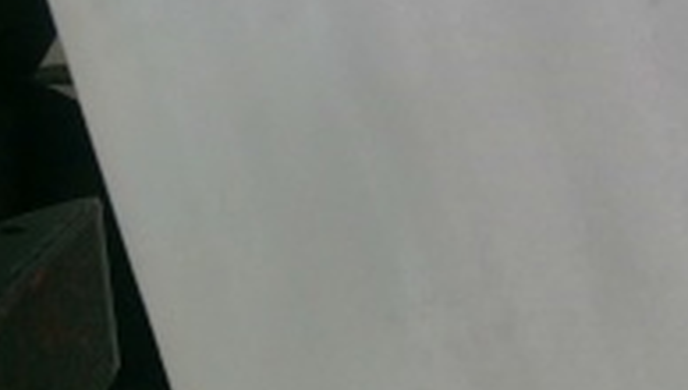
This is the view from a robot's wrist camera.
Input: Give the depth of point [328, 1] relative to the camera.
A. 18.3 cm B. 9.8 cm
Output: A. 18.3 cm
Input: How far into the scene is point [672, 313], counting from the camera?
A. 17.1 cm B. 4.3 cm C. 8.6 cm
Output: A. 17.1 cm
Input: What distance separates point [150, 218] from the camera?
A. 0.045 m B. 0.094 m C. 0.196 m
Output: C. 0.196 m
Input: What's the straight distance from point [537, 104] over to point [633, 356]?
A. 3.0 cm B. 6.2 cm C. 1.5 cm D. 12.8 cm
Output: B. 6.2 cm
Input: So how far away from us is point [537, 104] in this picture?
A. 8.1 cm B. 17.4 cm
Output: B. 17.4 cm
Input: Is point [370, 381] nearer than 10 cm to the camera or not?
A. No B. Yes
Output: A. No
